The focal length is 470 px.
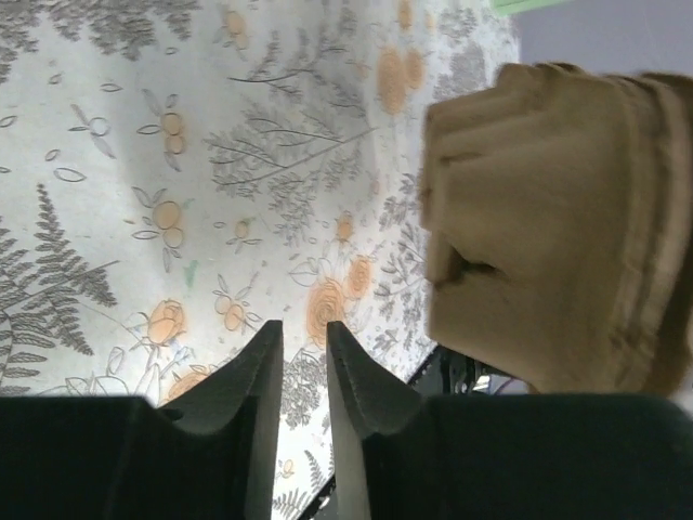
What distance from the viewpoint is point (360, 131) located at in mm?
305

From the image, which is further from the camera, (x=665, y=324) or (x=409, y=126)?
(x=409, y=126)

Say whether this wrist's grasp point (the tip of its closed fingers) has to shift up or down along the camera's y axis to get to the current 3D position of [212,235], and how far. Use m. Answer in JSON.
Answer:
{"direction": "up", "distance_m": 0.031}

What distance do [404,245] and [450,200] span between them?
8.93 inches

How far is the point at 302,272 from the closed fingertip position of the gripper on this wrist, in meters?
0.115

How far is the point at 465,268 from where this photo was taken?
15.4 cm

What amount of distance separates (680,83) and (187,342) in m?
0.187

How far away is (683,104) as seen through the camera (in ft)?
0.378

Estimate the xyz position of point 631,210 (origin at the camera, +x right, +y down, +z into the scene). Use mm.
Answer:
(67, -12, 114)

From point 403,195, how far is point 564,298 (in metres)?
0.240

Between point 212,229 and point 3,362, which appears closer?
point 3,362

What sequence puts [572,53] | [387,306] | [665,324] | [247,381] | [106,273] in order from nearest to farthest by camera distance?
[247,381] < [665,324] < [106,273] < [387,306] < [572,53]

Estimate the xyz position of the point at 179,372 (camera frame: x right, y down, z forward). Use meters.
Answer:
(-0.072, 0.048, 0.194)

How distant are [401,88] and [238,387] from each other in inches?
12.20

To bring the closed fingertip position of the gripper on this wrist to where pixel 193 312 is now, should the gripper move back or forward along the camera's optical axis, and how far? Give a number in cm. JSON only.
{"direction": "forward", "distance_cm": 5.0}

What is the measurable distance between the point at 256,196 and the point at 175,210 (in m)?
0.048

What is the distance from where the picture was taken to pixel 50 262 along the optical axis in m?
0.147

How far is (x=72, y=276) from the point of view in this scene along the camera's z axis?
0.153 m

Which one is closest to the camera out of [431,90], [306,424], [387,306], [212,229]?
[212,229]

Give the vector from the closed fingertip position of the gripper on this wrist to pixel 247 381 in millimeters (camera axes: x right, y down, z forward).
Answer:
(-6, 4, -59)

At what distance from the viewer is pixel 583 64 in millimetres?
647

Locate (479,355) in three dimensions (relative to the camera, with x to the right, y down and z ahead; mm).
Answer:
(44, 32, 157)

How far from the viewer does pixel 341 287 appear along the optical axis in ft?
0.980

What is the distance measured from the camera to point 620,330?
121 mm

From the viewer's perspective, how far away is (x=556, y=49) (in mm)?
653

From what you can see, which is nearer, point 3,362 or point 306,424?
point 3,362

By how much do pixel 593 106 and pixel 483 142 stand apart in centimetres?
3.2
